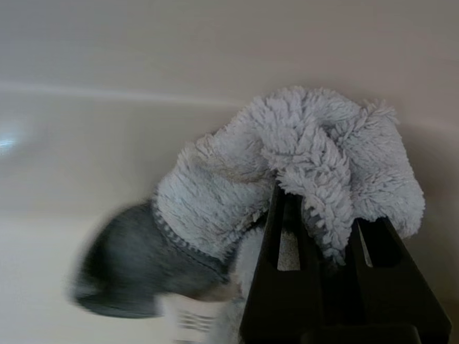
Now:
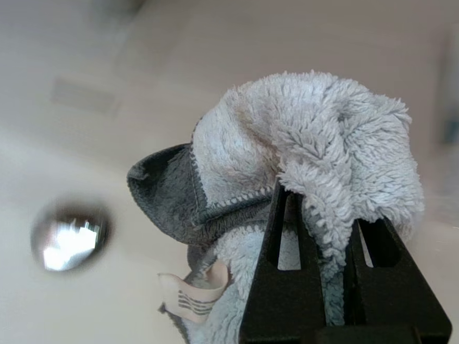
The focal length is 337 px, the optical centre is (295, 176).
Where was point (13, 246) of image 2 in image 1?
out of view
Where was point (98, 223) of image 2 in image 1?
out of view
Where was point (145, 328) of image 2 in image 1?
out of view
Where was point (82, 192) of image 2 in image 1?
out of view
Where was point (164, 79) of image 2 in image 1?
out of view
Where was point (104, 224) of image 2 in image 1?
out of view
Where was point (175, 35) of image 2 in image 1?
out of view
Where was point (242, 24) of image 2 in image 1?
out of view
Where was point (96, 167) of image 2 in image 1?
out of view
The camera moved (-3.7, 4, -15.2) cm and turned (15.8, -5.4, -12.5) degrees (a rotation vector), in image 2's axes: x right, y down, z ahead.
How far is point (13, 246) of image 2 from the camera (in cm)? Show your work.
Match in image 1: out of view, so can't triangulate
Estimated depth ≈ 33.2 cm
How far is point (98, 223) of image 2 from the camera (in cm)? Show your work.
Match in image 1: out of view, so can't triangulate
Estimated depth ≈ 33.9 cm
